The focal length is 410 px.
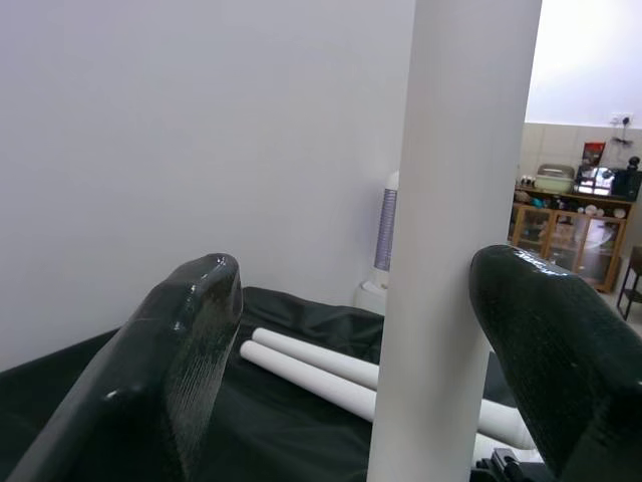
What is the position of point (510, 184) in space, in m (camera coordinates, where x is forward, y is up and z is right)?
(0.101, 0.014, 0.046)

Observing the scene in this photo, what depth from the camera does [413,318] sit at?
10.1 cm

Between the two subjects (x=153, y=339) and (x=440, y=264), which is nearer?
(x=153, y=339)

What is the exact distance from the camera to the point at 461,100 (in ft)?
0.308

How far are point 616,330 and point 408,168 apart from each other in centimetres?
5.7

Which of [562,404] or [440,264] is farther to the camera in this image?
[440,264]

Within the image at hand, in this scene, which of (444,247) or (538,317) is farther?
(444,247)

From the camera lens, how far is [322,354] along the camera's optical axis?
1.841 ft

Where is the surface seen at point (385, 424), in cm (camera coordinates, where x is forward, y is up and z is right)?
(10.8, -4.9, 1.6)

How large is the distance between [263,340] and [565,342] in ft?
1.879

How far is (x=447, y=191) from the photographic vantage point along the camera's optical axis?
9.7cm

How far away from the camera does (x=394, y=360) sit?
10.5cm

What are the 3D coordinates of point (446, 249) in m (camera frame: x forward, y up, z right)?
(0.098, -0.002, 0.029)

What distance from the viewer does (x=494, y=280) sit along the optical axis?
0.087 metres

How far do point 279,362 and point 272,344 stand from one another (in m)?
0.054

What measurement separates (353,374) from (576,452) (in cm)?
48.6

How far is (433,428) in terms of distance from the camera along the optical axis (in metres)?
0.103

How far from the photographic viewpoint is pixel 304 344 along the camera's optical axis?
22.98 inches

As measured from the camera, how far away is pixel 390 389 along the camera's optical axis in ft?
0.350

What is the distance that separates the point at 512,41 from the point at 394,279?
6.2cm

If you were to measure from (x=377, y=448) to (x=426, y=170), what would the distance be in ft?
0.243
